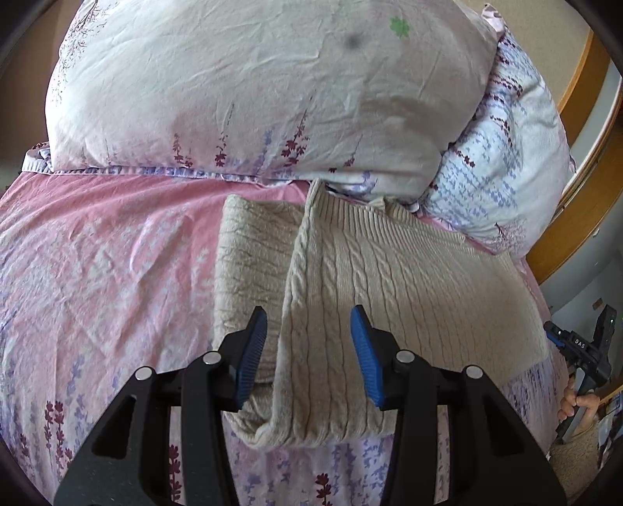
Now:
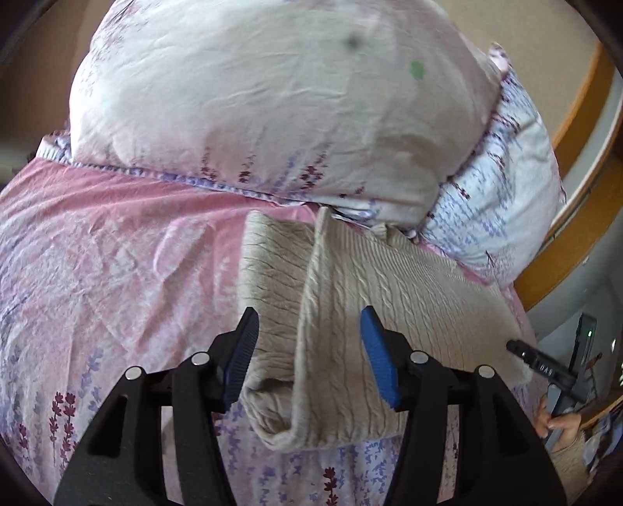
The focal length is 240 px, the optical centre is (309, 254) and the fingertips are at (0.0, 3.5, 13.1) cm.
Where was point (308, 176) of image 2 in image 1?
[290, 152]
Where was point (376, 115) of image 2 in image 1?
[357, 78]
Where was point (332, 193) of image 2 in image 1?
[320, 168]
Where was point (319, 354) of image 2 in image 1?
[306, 342]
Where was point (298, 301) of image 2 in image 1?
[280, 291]
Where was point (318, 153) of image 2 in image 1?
[296, 126]
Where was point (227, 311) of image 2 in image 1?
[205, 307]
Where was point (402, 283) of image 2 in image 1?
[401, 257]
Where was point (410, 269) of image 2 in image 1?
[412, 242]
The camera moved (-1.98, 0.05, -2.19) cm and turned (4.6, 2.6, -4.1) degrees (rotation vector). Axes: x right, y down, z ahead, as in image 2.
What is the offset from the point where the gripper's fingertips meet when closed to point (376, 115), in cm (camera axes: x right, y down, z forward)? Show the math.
In image 1: (357, 78)
Lens distortion: large, but it mostly cancels out here
Without the rotation = (357, 78) rotated by (-4.6, -2.6, 4.1) degrees = (355, 111)
Disparity in x = 355 − 376 = -21 px
Pixels from centre = 355 − 309 = 46 px
Depth = (focal length × move right − pixels from centre × move ahead) / disparity = (240 × (-1.98) − 46 × (-2.19)) / (-21) = (-475.2 − (-100.74)) / (-21) = -374.46 / (-21) = 17.8 cm
Right of the camera ≈ 5.8 cm
Down from the camera ≈ -12.1 cm
Offset = (right, down, depth) − fingertips = (5.8, -12.1, 17.8) − (0.0, 3.5, 13.1) = (5.8, -15.6, 4.7) cm
Between the fingers? no
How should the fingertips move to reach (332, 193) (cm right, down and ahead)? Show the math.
In image 1: (320, 168)
Lens distortion: small
Without the rotation = (320, 168) rotated by (-4.6, -2.6, 4.1) degrees = (314, 190)
Disparity in x = 314 − 332 = -18 px
Pixels from centre = 314 − 309 = 5 px
Depth = (focal length × move right − pixels from centre × move ahead) / disparity = (240 × (-1.98) − 5 × (-2.19)) / (-18) = (-475.2 − (-10.95)) / (-18) = -464.25 / (-18) = 25.8 cm
Right of the camera = (x − centre x) × depth / focal length = (332 − 309) × 25.8 / 240 = 2.5 cm
Down from the camera = (y − centre y) × depth / focal length = (193 − 254) × 25.8 / 240 = -6.6 cm
Offset = (right, down, depth) − fingertips = (2.5, -6.6, 25.8) − (0.0, 3.5, 13.1) = (2.5, -10.1, 12.7) cm
Between the fingers? no
